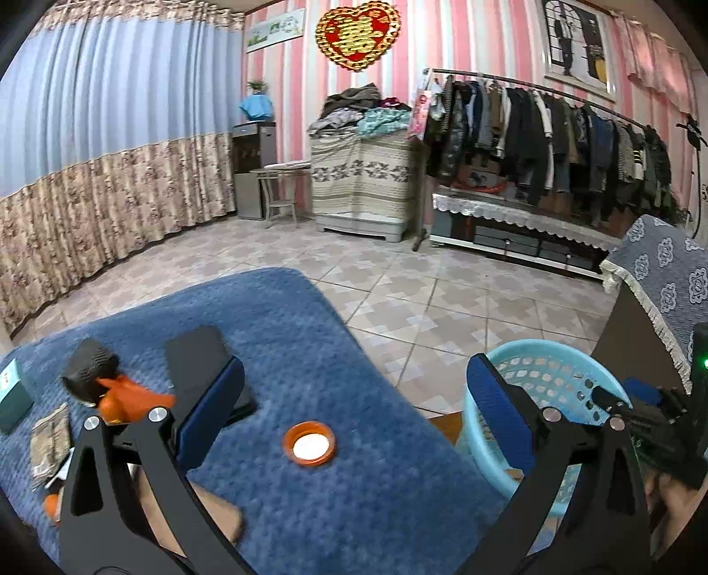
Need the closer of the cap seen at (309,443) and point (546,89) to the camera. Use a full sentence. Depth-wise, of the cap seen at (309,443) and point (546,89), the nearer is the cap seen at (309,443).
camera to the counter seen at (336,486) distance pls
Use a full sentence. The depth of the counter seen at (336,486) is 16.7 cm.
Point (571,235) is how far from the camera? Use a full sentence. Along the camera's viewing axis, point (571,235) is 145.4 cm out.
Please verify whether the lens is less than 80 cm from point (532,272). (Y/N) N
How far into the scene is point (435,497), counting from the camera? Use a full sentence. In camera coordinates, point (435,497) has a depth of 15.4 cm.
